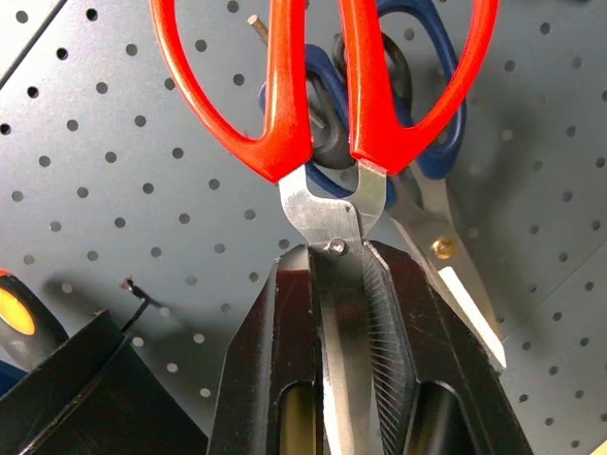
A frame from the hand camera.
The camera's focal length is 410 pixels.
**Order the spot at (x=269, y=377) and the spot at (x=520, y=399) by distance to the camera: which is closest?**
the spot at (x=269, y=377)

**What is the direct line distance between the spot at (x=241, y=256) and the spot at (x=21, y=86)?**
5.8 in

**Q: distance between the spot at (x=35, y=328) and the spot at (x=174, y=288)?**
2.8 in

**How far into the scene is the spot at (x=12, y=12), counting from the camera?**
7.9 in

